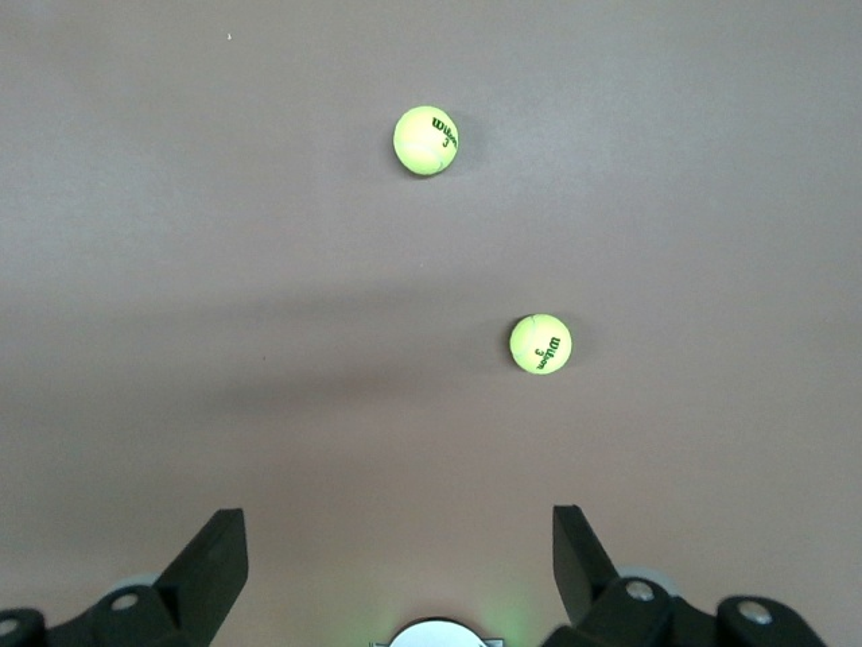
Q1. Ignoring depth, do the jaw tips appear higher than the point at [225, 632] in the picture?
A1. yes

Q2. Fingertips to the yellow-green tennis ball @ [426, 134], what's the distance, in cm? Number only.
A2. 43.7

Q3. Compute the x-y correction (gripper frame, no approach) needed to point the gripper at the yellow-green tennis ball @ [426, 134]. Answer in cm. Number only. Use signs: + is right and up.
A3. [0.6, 20.9]

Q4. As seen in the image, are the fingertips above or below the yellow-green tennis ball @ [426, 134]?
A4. below

